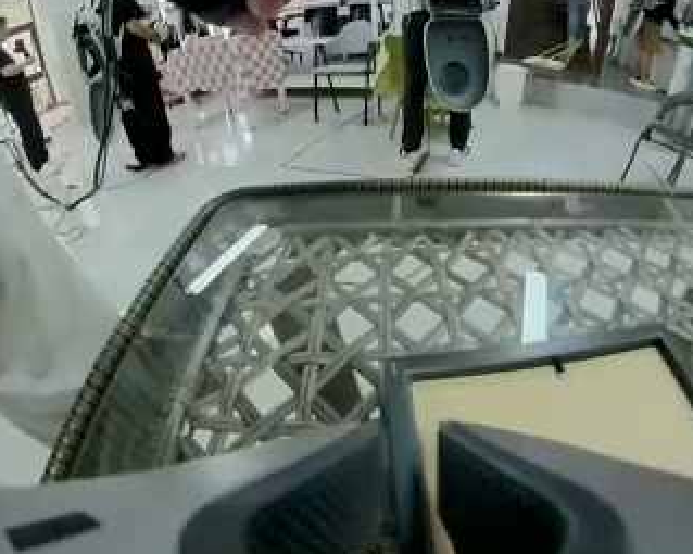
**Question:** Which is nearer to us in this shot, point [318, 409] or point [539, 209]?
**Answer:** point [318, 409]

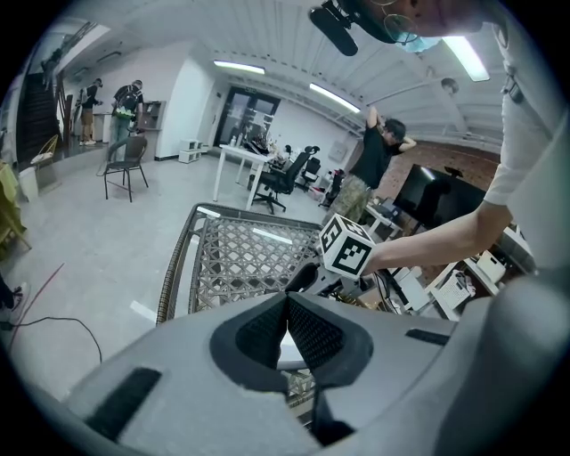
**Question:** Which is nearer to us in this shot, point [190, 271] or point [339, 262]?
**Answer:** point [339, 262]

